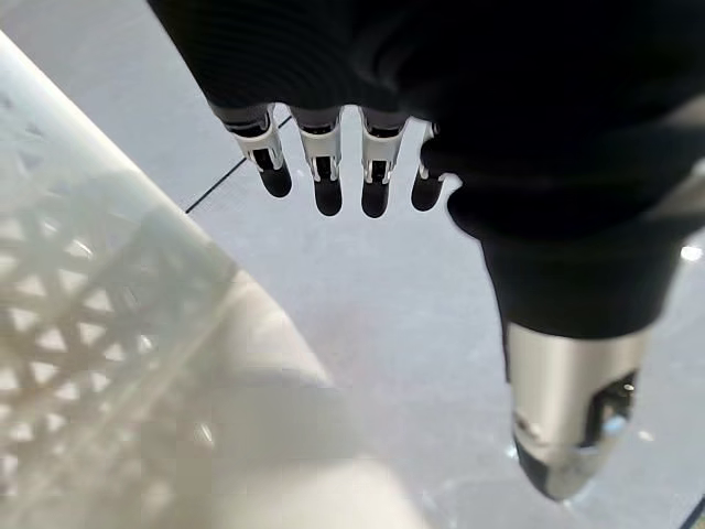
<question>which of the spot at pixel 592,412 and the spot at pixel 531,487 does the camera see from farther away</question>
<answer>The spot at pixel 531,487.</answer>
<question>Estimate the true distance between the spot at pixel 150,309 and the spot at pixel 596,500.</question>
<answer>16 inches.</answer>
<question>Estimate, in the real 3D scene, the distance from the spot at pixel 429,326 to the spot at pixel 627,440.</question>
<answer>9 inches.</answer>
<question>camera-to-spot at pixel 627,440 minus camera-to-spot at pixel 150,309?</question>
<answer>6 inches.</answer>
<question>For this image, is the spot at pixel 429,326 less than 30 inches away from the camera? (Y/N)</question>
<answer>Y.</answer>
<question>Distance from the spot at pixel 592,412 to the spot at pixel 531,487?</question>
<answer>13 inches.</answer>
<question>how far away is the spot at pixel 687,344 from the camera in this shot</question>
<answer>14 inches.</answer>
<question>I want to know how far the spot at pixel 596,500 is from the camera.</question>
<answer>13 inches.</answer>
